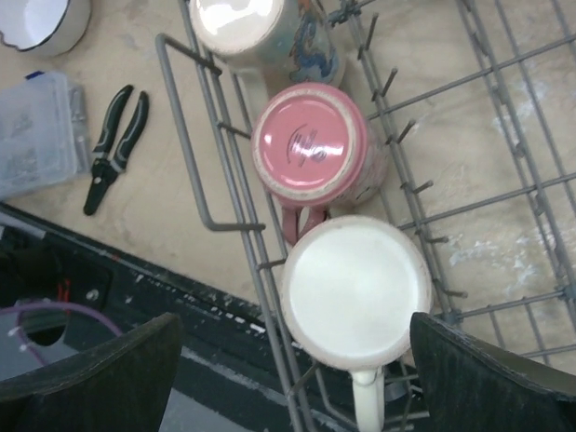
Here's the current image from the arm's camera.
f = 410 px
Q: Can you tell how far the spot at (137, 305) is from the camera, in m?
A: 0.505
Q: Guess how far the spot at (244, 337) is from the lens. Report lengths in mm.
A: 453
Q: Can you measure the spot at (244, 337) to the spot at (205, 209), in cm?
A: 24.5
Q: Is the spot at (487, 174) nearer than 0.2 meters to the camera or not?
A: No
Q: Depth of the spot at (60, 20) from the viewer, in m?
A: 0.515
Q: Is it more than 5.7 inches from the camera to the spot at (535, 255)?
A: Yes
